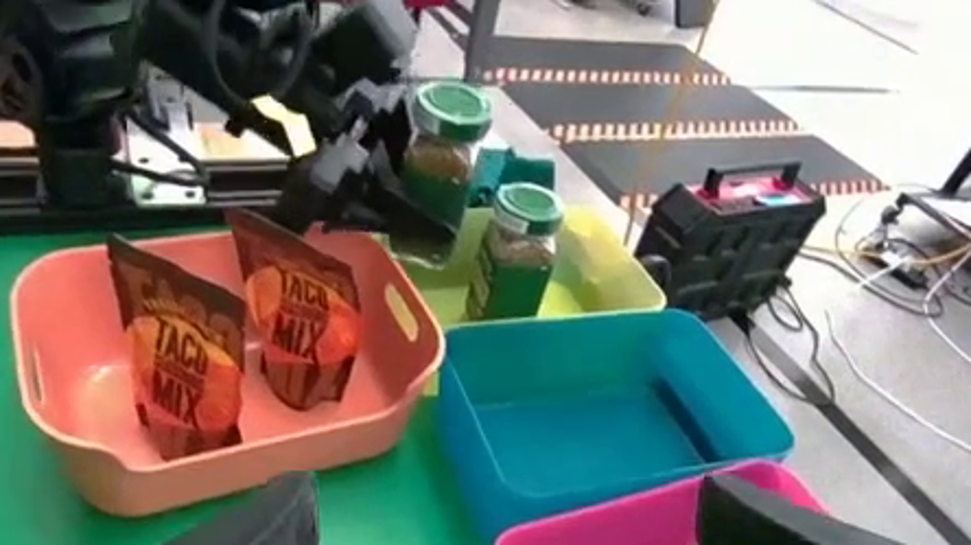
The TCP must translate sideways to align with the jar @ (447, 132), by 1.5 cm to the left.
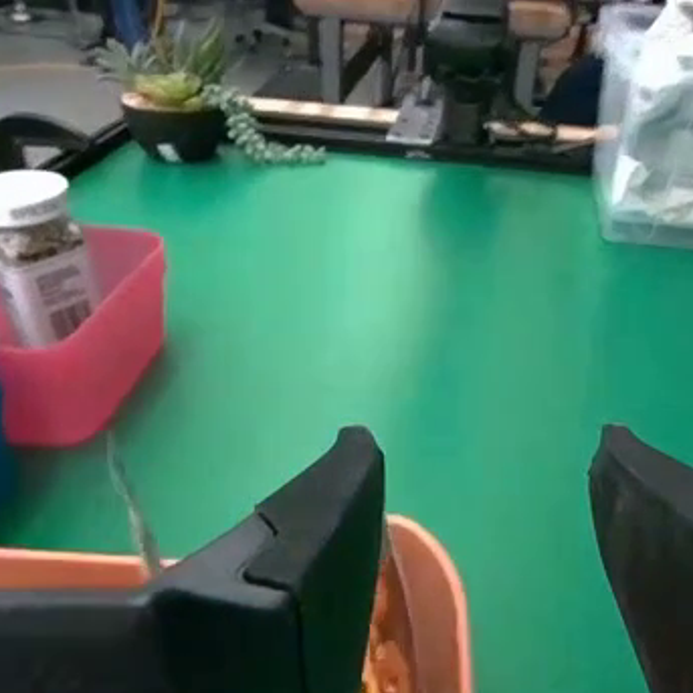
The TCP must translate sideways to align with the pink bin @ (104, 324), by 17.7 cm to the left.
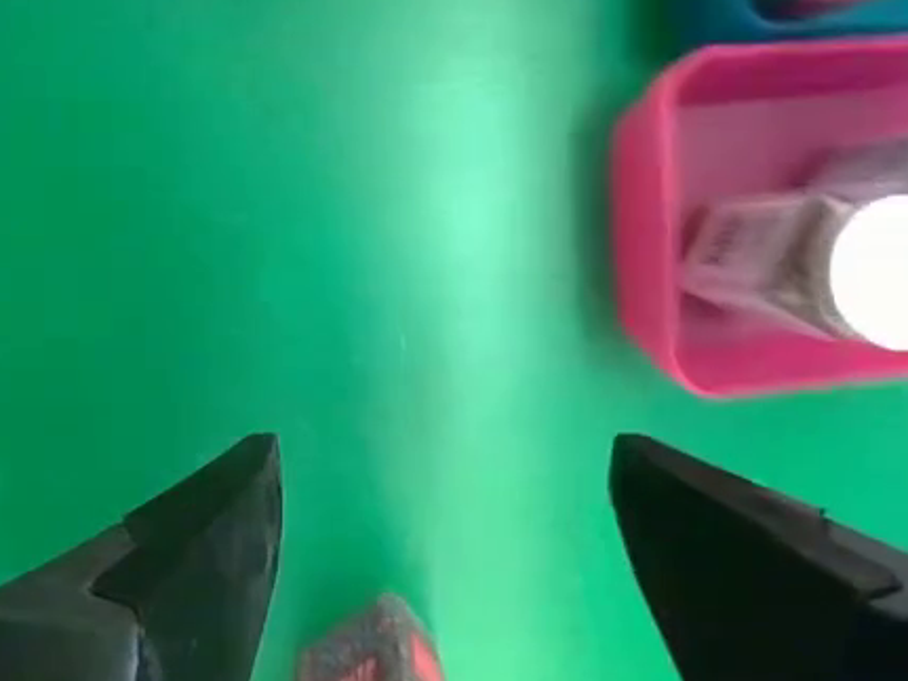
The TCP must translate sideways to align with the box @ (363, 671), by 2.4 cm to the left.
